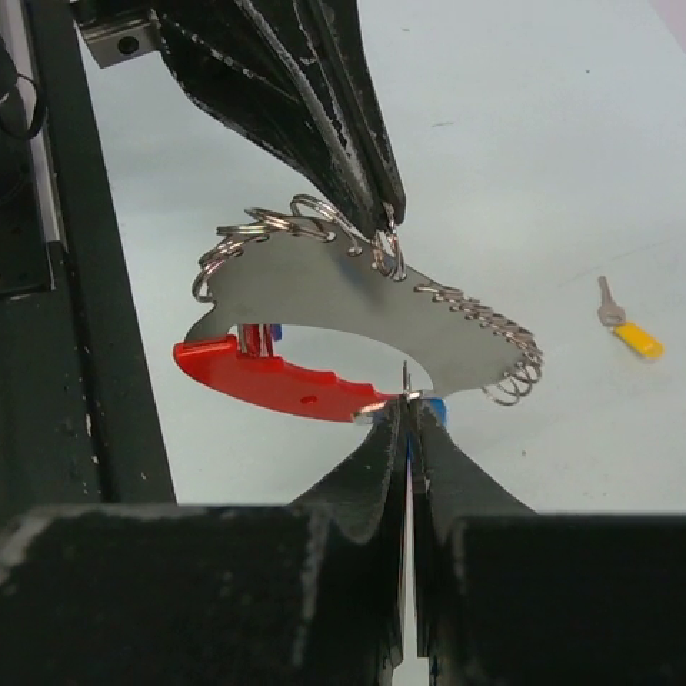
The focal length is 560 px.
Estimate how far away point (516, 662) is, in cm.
2.9
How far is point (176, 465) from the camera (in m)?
0.37
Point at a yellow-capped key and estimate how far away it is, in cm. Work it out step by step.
Position in the image: (612, 315)
Endpoints: (601, 298), (653, 359)
Span in the image = √((653 - 601)² + (359 - 298)²) = 80 px
True span ≈ 7.1 cm
Distance = focal length × true span / span in the image = 560 × 7.1 / 80 = 49.7 cm
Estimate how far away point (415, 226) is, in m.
0.50
